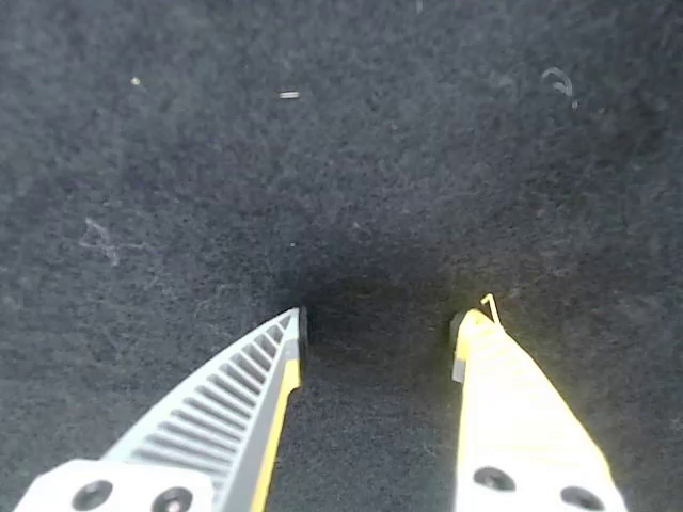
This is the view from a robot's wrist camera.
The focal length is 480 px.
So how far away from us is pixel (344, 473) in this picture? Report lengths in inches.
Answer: I'd say 5.8 inches.
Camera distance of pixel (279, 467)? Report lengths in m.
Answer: Approximately 0.145 metres.
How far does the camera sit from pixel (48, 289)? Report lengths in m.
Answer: Depth: 0.111 metres.
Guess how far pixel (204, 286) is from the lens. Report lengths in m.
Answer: It's about 0.110 metres away.
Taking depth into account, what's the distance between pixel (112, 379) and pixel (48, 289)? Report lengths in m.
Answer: approx 0.029 metres
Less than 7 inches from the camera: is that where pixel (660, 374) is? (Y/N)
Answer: Y
